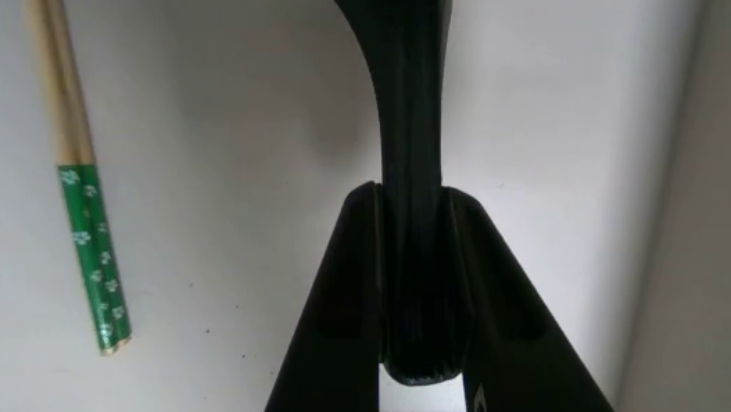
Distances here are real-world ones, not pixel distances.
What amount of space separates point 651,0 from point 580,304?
135mm

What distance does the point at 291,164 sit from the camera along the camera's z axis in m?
0.182

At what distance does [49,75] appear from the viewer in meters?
0.162

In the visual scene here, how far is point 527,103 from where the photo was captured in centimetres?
18.3

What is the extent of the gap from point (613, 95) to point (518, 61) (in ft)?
0.146

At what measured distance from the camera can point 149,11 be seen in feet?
0.541

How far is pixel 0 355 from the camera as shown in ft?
0.639

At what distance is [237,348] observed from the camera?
208mm

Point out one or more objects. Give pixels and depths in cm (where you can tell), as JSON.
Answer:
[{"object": "chopstick", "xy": [75, 172], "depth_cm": 16.9}, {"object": "drawer floor", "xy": [240, 104], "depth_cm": 17.3}, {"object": "spoon handle", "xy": [408, 144]}]

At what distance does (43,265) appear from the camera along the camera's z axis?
0.185 m

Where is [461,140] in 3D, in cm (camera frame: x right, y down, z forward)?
(3.9, -2.7, 18.5)

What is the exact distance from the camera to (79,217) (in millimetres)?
171

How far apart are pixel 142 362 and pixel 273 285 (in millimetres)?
71

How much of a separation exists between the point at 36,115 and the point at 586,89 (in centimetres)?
21.1

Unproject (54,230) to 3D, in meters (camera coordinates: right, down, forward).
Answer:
(-0.123, 0.010, 0.182)
